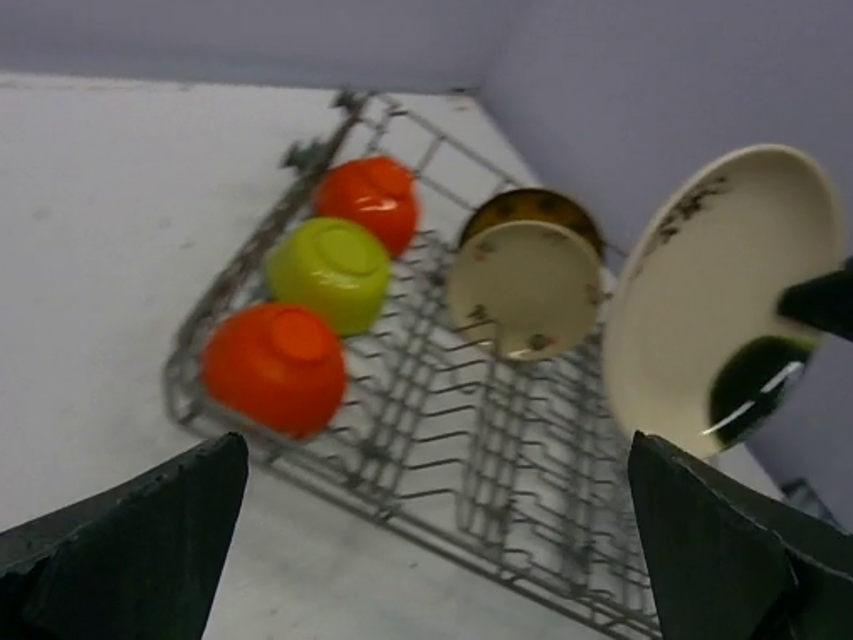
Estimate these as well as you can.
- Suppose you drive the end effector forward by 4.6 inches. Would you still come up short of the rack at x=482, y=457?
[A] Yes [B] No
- [A]
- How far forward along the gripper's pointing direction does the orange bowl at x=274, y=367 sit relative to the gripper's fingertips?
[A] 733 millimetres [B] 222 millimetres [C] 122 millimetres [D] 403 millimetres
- [B]
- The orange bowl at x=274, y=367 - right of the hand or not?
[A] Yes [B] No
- [B]
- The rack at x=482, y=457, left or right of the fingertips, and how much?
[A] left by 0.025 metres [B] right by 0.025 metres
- [B]
